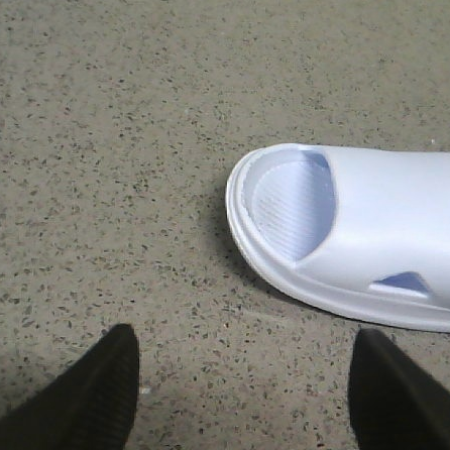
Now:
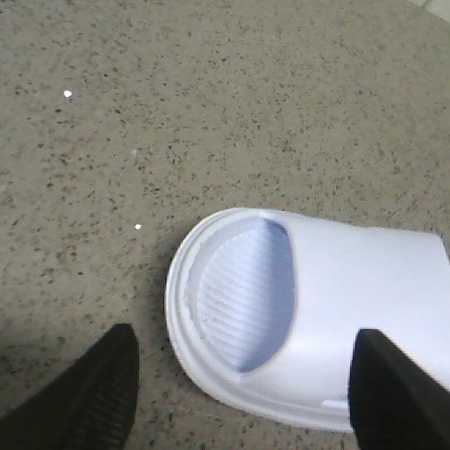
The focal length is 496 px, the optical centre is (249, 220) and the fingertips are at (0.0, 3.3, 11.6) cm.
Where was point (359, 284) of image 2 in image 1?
[392, 190]
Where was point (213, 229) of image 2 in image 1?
[259, 154]
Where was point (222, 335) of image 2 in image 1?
[276, 237]
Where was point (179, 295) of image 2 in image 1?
[237, 199]
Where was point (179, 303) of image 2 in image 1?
[237, 204]
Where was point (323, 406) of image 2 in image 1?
[371, 290]
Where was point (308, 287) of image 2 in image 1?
[346, 190]
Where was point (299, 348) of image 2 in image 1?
[343, 238]
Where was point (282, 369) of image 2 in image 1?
[330, 253]
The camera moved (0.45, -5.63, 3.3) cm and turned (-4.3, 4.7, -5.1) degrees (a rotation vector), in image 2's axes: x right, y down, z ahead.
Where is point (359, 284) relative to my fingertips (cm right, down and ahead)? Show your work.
Match in image 1: (392, 190)
Lens distortion: small
Corrected for the turn = (392, 190) rotated by (4.3, -4.7, 5.1) degrees = (353, 164)
Parallax in y = 164 - 284 = -120 px
Pixels from centre = 164 - 220 = -56 px
Depth = (focal length · move down - pixels from centre · move ahead) / parallax = (496 · (-5.63) - (-56) · 3.3) / (-120) = (-2792.48 - (-184.8)) / (-120) = -2607.68 / (-120) = 21.7 cm
Right of the camera = (x - centre x) · depth / focal length = (359 - 249) · 21.7 / 496 = 4.8 cm
Down from the camera = (y - centre y) · depth / focal length = (284 - 220) · 21.7 / 496 = 2.8 cm
From the fingertips = (right, down, depth) - fingertips = (4.8, 2.8, 21.7) - (0.0, 3.3, 11.6) = (4.8, -0.5, 10.1) cm
Between the fingers? no
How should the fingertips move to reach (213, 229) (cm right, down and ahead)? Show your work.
Match in image 1: (259, 154)
Lens distortion: small
Corrected for the turn = (259, 154) rotated by (4.3, -4.7, 5.1) degrees = (226, 115)
Parallax in y = 115 - 229 = -114 px
Pixels from centre = 115 - 220 = -105 px
Depth = (focal length · move down - pixels from centre · move ahead) / parallax = (496 · (-5.63) - (-105) · 3.3) / (-114) = (-2792.48 - (-346.5)) / (-114) = -2445.98 / (-114) = 21.5 cm
Right of the camera = (x - centre x) · depth / focal length = (213 - 249) · 21.5 / 496 = -1.6 cm
Down from the camera = (y - centre y) · depth / focal length = (229 - 220) · 21.5 / 496 = 0.4 cm
From the fingertips = (right, down, depth) - fingertips = (-1.6, 0.4, 21.5) - (0.0, 3.3, 11.6) = (-1.6, -2.9, 9.9) cm
Between the fingers? no
